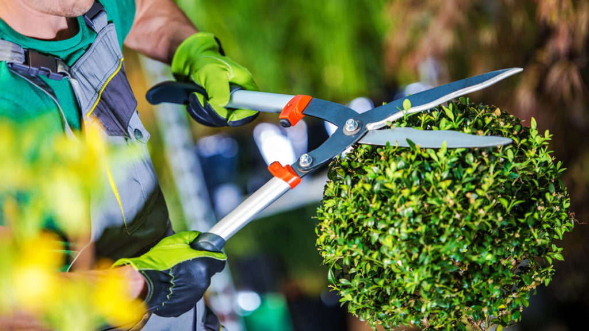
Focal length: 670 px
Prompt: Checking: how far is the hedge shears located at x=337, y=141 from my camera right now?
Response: 35.9 in

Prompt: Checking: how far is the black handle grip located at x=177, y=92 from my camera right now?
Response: 43.1 in

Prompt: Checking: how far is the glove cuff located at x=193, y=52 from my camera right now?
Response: 44.0 in

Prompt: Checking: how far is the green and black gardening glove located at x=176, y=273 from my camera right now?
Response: 34.1 in

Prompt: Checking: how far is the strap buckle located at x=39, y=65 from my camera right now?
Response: 33.0 in

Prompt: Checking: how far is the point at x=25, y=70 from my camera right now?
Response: 32.5 in

